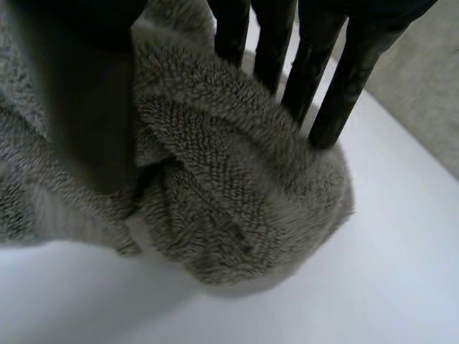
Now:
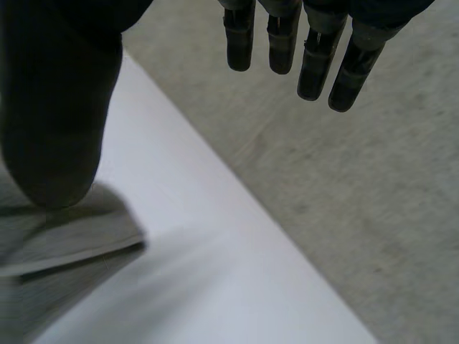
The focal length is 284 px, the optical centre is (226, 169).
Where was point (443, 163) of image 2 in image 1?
out of view
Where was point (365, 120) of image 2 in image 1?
out of view
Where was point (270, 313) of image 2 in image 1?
[442, 241]
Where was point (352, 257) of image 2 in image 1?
out of view
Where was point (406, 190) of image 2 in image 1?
out of view
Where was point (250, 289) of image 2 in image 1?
[414, 211]
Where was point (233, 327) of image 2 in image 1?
[406, 249]
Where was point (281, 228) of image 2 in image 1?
[430, 153]
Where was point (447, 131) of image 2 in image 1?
out of view
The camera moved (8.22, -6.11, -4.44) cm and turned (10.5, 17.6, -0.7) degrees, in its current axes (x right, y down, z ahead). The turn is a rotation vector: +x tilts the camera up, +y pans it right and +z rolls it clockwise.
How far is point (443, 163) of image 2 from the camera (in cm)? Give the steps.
Match in image 1: out of view, so can't triangulate
Depth by eye ≈ 53.3 cm
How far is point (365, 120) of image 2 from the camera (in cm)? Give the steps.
Match in image 1: out of view, so can't triangulate
Depth by eye ≈ 59.1 cm
